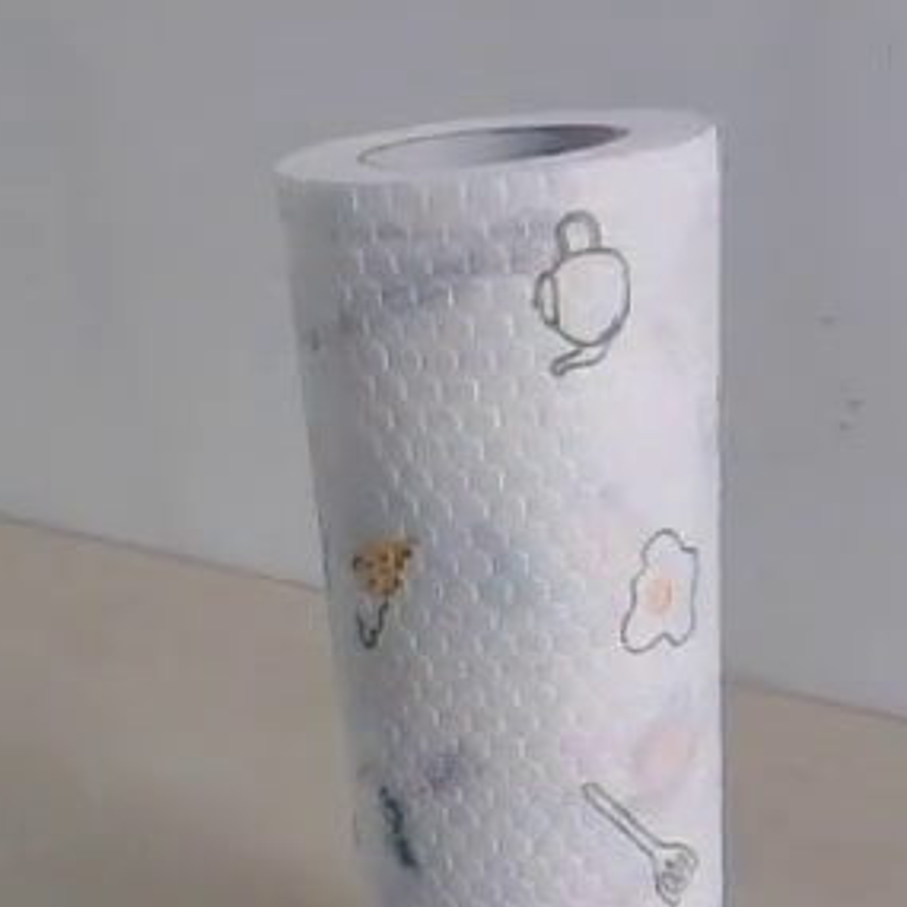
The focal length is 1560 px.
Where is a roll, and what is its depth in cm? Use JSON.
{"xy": [504, 284], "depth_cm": 26.0}
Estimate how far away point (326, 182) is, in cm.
26.6
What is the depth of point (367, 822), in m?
0.329
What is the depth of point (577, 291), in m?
0.262
